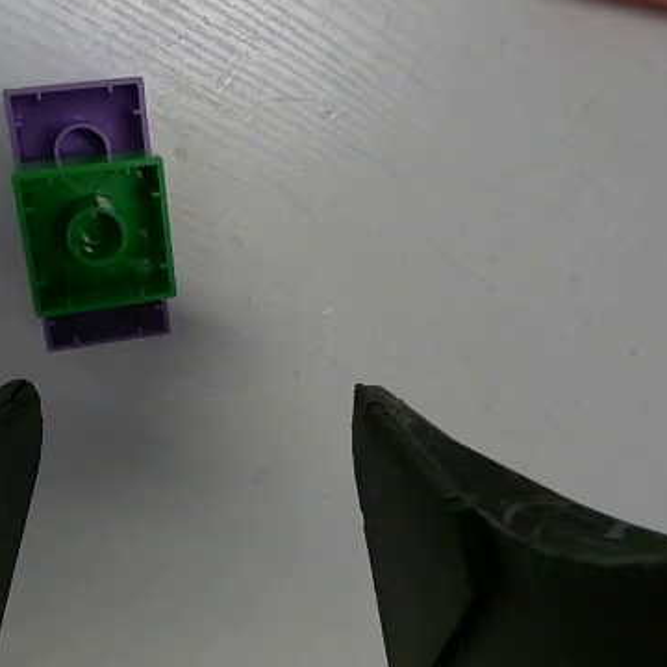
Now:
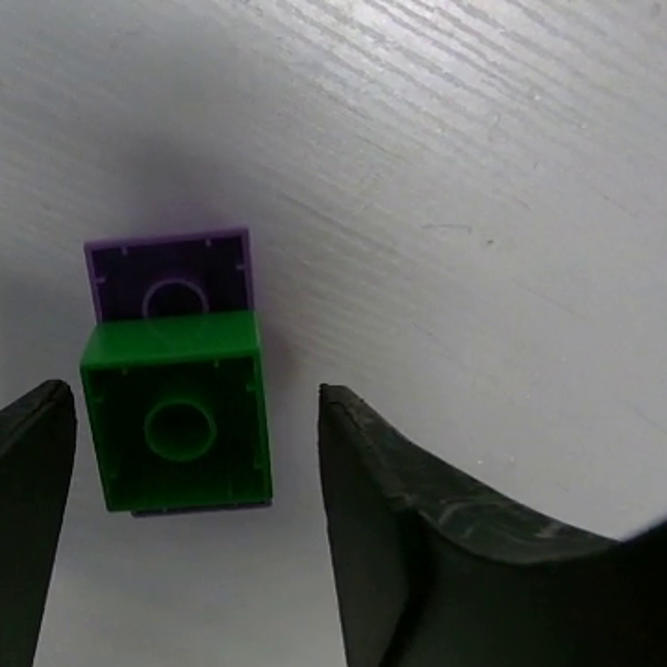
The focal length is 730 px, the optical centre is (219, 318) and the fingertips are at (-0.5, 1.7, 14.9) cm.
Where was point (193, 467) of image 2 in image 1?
[107, 274]
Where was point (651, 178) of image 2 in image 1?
[442, 60]
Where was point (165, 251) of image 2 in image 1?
[72, 97]
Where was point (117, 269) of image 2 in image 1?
[31, 113]
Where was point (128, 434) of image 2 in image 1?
[50, 246]
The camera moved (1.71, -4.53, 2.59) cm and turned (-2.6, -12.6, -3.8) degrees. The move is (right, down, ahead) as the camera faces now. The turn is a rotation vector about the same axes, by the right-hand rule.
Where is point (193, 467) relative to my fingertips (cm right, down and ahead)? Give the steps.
Same point in image 1: (107, 274)
Lens distortion: small
Without the rotation = (107, 274) rotated by (2.6, 12.6, 3.8) degrees = (273, 239)
Disparity in y = 239 - 467 = -228 px
Pixels from centre = 239 - 318 = -79 px
Depth = (focal length * move down - pixels from centre * move ahead) / disparity = (730 * (-4.53) - (-79) * 2.59) / (-228) = (-3306.9 - (-204.61)) / (-228) = -3102.29 / (-228) = 13.6 cm
Right of the camera = (x - centre x) * depth / focal length = (193 - 219) * 13.6 / 730 = -0.5 cm
Down from the camera = (y - centre y) * depth / focal length = (467 - 318) * 13.6 / 730 = 2.8 cm
Offset = (right, down, depth) - fingertips = (-0.5, 2.8, 13.6) - (-0.5, 1.7, 14.9) = (0.0, 1.1, -1.3) cm
Would closing now pinch that exact spot? yes
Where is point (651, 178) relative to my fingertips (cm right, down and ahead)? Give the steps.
Same point in image 1: (442, 60)
Lens distortion: small
Without the rotation = (442, 60) rotated by (2.6, 12.6, 3.8) degrees = (660, 16)
Disparity in y = 16 - 178 = -162 px
Pixels from centre = 16 - 318 = -302 px
Depth = (focal length * move down - pixels from centre * move ahead) / disparity = (730 * (-4.53) - (-302) * 2.59) / (-162) = (-3306.9 - (-782.18)) / (-162) = -2524.72 / (-162) = 15.6 cm
Right of the camera = (x - centre x) * depth / focal length = (651 - 219) * 15.6 / 730 = 9.2 cm
Down from the camera = (y - centre y) * depth / focal length = (178 - 318) * 15.6 / 730 = -3.0 cm
Offset = (right, down, depth) - fingertips = (9.2, -3.0, 15.6) - (-0.5, 1.7, 14.9) = (9.7, -4.7, 0.7) cm
Would closing now pinch that exact spot? no
